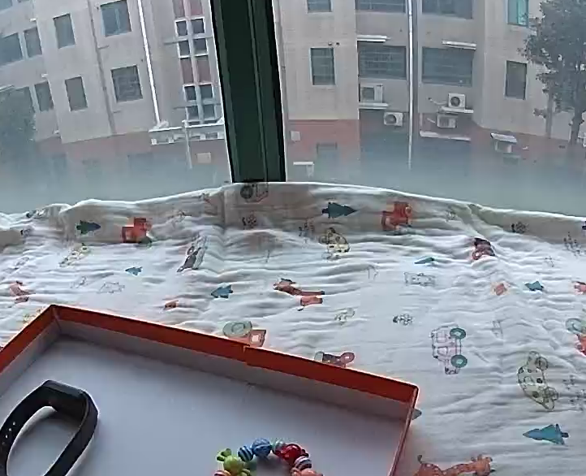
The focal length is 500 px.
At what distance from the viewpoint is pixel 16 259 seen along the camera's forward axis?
20.33 inches

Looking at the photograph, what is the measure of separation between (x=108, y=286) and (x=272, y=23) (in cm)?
30.6

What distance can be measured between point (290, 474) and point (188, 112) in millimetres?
405

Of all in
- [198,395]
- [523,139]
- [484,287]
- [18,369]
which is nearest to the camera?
[198,395]

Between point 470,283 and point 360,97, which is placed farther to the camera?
point 360,97

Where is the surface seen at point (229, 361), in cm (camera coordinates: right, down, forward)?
(-4.4, 8.4, 33.4)

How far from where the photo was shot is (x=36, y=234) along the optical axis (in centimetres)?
54.6

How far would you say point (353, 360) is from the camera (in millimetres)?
350

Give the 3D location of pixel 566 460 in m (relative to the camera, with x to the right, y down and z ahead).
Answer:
(0.176, 0.126, 0.257)

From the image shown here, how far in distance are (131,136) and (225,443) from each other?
39.2cm

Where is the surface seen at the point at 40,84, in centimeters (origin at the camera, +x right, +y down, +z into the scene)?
(-28.9, -20.2, 52.6)

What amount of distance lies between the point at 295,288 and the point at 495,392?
0.19m

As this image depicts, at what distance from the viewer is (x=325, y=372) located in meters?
0.31

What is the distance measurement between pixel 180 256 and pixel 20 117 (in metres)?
0.29

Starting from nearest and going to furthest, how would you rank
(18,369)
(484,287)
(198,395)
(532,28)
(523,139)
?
(198,395)
(18,369)
(484,287)
(532,28)
(523,139)

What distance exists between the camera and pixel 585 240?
0.48m

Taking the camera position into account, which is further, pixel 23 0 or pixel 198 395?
pixel 23 0

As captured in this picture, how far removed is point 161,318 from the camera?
1.325 feet

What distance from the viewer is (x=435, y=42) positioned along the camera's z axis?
0.48m

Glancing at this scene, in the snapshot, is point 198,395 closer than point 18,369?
Yes

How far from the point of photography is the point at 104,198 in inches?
23.20

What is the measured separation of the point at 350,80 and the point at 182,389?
0.35m

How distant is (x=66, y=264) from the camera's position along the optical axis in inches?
19.54
